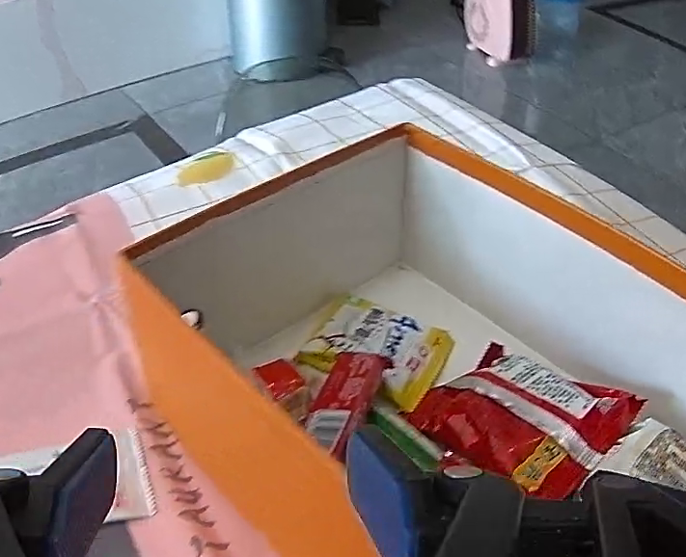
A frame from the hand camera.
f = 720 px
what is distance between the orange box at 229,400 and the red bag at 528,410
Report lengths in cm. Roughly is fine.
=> 15
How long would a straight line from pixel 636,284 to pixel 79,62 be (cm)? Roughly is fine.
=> 156
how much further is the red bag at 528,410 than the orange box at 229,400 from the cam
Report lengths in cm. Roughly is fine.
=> 5
